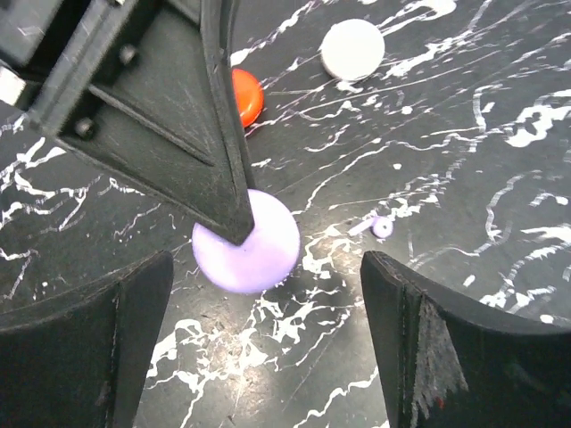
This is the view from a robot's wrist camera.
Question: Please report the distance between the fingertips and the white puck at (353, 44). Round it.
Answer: approx 21 cm

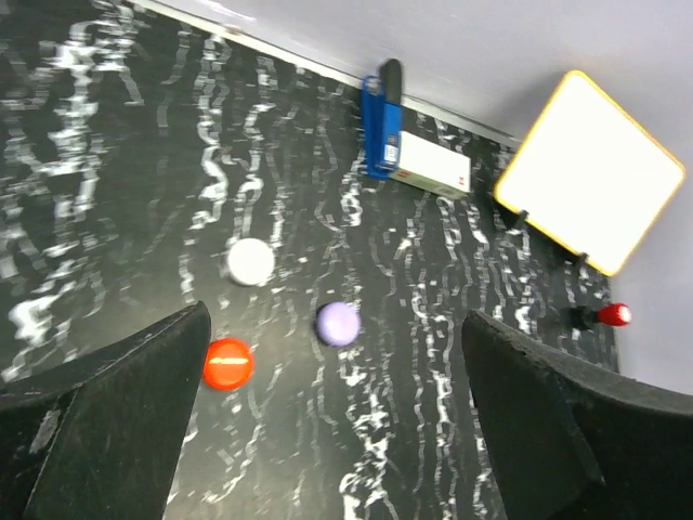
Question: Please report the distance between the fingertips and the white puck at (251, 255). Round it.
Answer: approx 31 cm

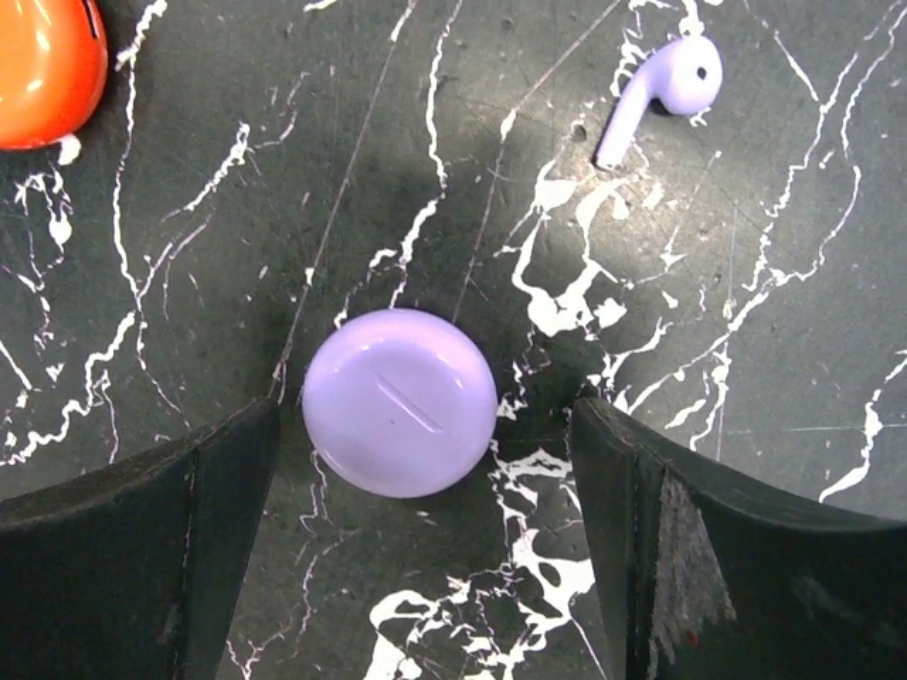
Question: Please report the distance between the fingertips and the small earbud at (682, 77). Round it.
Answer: approx 10 cm

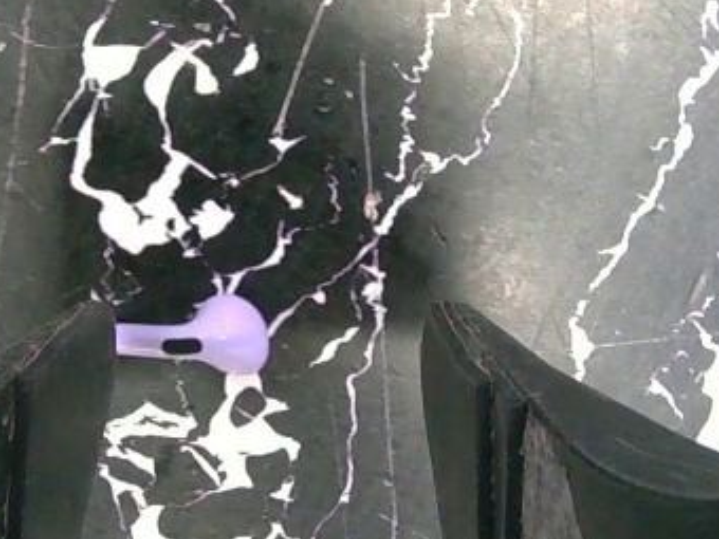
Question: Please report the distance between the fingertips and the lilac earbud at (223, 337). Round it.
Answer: approx 2 cm

